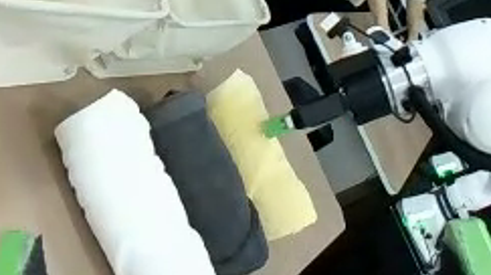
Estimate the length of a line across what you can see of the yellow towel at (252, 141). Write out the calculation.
Real size ~ 20.9 cm
Endpoints: (224, 81), (295, 231)
Apparent size = sqrt((295 - 224)**2 + (231 - 81)**2) = 166 px
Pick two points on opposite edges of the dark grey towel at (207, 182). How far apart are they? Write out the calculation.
Real size ~ 20.1 cm
Endpoints: (168, 98), (249, 272)
Apparent size = sqrt((249 - 168)**2 + (272 - 98)**2) = 192 px
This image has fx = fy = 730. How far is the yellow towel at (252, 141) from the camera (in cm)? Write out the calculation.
Distance = focal length * real size / apparent size = 730 * 20.9 / 166 = 91.9 cm
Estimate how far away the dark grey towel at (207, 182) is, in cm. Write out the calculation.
Distance = focal length * real size / apparent size = 730 * 20.1 / 192 = 76.4 cm
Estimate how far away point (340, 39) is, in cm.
219.1
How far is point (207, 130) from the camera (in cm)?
77.6
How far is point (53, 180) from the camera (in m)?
0.63
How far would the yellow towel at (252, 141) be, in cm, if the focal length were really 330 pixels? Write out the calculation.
Distance = focal length * real size / apparent size = 330 * 20.9 / 166 = 41.5 cm
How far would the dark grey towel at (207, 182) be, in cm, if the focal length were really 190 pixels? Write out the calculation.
Distance = focal length * real size / apparent size = 190 * 20.1 / 192 = 19.9 cm
